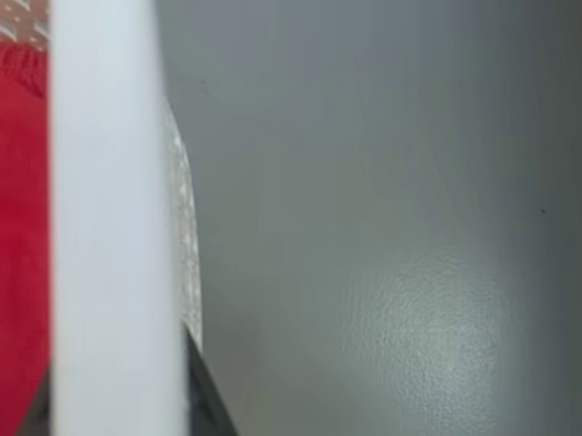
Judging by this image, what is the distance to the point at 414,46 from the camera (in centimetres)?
22.2

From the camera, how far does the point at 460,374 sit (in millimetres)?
202

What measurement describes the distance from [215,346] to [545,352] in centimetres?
9.5

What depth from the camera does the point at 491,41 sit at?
221mm

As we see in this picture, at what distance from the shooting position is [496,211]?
0.690 ft

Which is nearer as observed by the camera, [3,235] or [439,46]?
[3,235]

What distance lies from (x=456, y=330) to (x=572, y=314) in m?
0.031

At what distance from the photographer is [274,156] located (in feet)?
0.713

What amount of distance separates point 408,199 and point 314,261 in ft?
0.112

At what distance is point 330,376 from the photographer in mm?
202

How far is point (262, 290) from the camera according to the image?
0.683 feet

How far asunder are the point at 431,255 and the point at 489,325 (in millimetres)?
26

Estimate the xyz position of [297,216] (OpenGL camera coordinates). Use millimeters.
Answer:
(2, 0, -213)

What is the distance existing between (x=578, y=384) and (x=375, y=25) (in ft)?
0.414

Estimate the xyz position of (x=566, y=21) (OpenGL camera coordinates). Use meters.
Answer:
(0.080, 0.058, -0.220)

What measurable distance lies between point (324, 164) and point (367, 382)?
0.072 m

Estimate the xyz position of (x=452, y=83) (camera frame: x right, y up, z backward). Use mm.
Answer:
(48, 41, -219)

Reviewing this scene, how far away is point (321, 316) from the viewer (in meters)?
0.206

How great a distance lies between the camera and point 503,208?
8.28 inches
